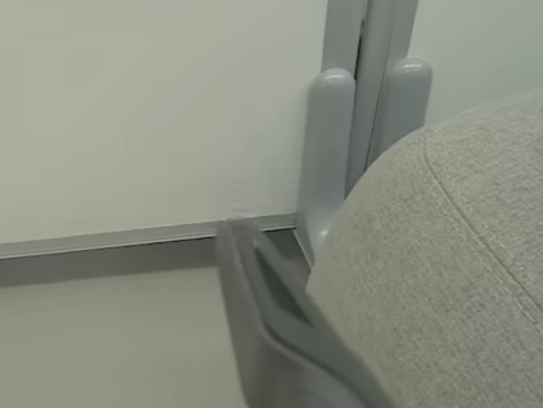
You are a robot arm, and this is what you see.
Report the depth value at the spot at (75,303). 66.3 centimetres
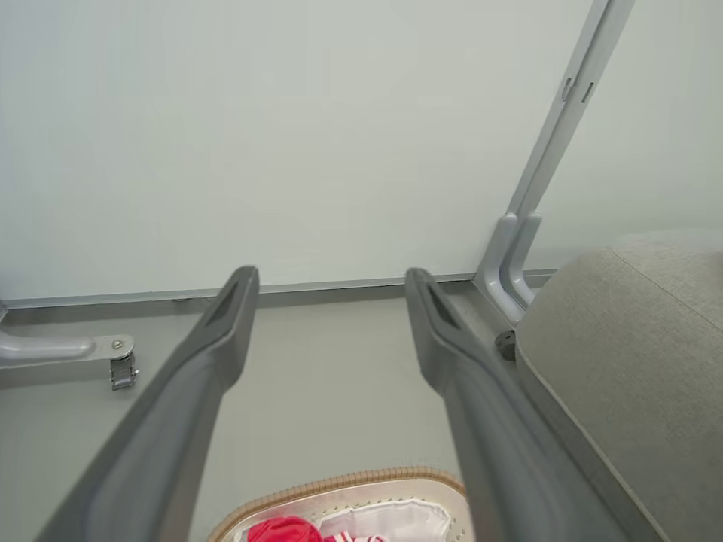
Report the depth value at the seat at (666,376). 44.1 centimetres
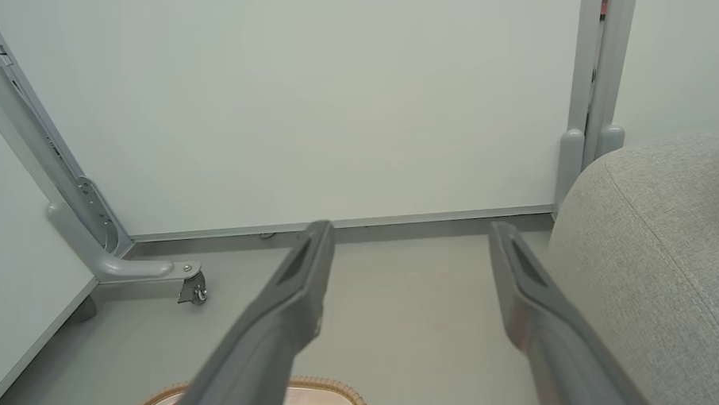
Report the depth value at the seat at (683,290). 25.2 centimetres
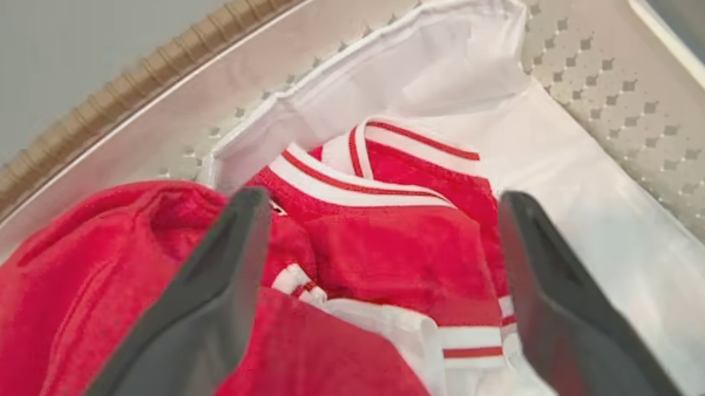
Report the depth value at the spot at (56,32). 34.1 centimetres
